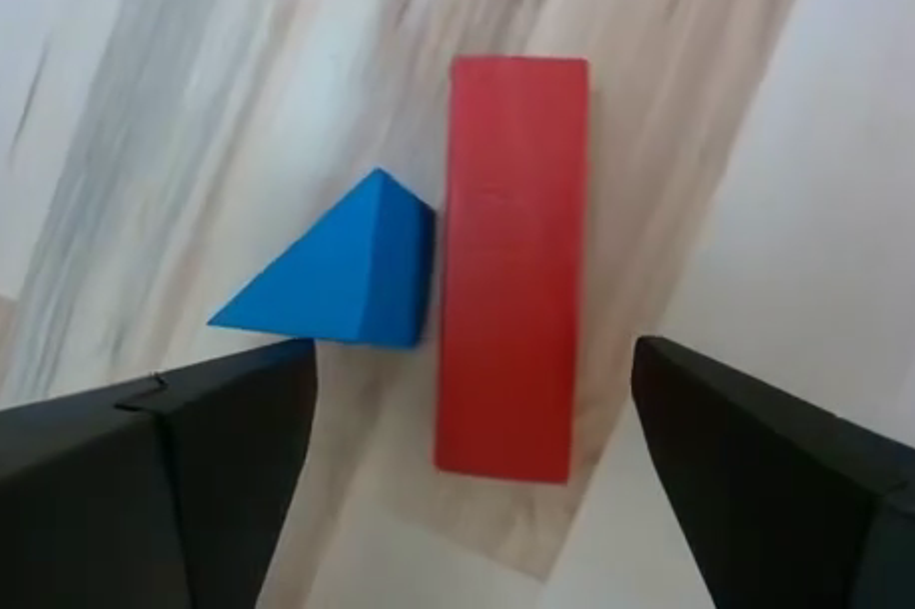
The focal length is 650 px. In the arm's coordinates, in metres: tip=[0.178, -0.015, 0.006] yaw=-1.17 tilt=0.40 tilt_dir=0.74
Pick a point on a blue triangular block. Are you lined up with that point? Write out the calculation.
Blue triangular block: at (348, 270)
Spot straight below the gripper: (475, 364)
Error right in the picture ≈ -0.021 m
Error up in the picture ≈ 0.018 m
Picture right, in the arm's axes = (cos(yaw), sin(yaw)) = (cos(-1.17), sin(-1.17)) = (0.390, -0.921)
Picture up, in the arm's axes = (-sin(yaw), cos(yaw)) = (0.921, 0.390)
Move = error right × picture right + error up × picture up = -0.021 × (0.390, -0.921) + 0.018 × (0.921, 0.390) = (0.008, 0.026) m
Target = tip + move = (0.178, -0.015) + (0.008, 0.026) = (0.186, 0.011) m
Distance to move = √(0.008² + 0.026²) = 0.027 m
Lined up (within 0.02 m)? 0.027 ≥ 0.02, so no
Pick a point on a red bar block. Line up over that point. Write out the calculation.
Red bar block: at (514, 270)
Spot straight below the gripper: (475, 364)
Error right in the picture ≈ 0.006 m
Error up in the picture ≈ 0.017 m
Picture right, in the arm's axes = (cos(yaw), sin(yaw)) = (cos(-1.17), sin(-1.17)) = (0.390, -0.921)
Picture up, in the arm's axes = (-sin(yaw), cos(yaw)) = (0.921, 0.390)
Move = error right × picture right + error up × picture up = 0.006 × (0.390, -0.921) + 0.017 × (0.921, 0.390) = (0.018, 0.001) m
Target = tip + move = (0.178, -0.015) + (0.018, 0.001) = (0.196, -0.014) m
Distance to move = √(0.018² + 0.001²) = 0.018 m
Lined up already (within 0.02 m)? 0.018 < 0.02, so yes
